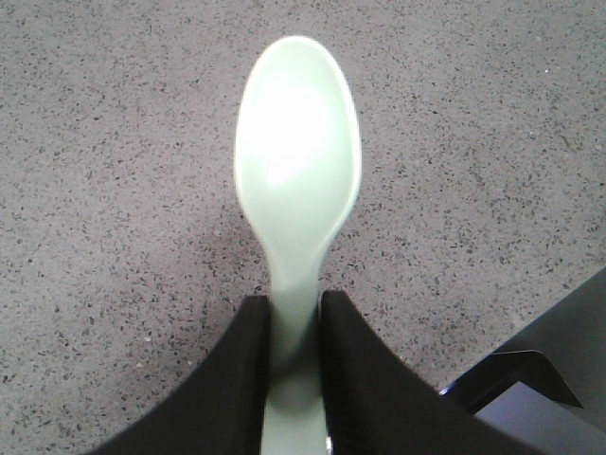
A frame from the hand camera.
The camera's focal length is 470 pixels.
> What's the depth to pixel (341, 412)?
0.091 meters
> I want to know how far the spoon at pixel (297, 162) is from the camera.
0.119 meters
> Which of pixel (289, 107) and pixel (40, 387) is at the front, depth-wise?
Pixel (289, 107)
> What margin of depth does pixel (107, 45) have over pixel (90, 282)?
0.054 meters
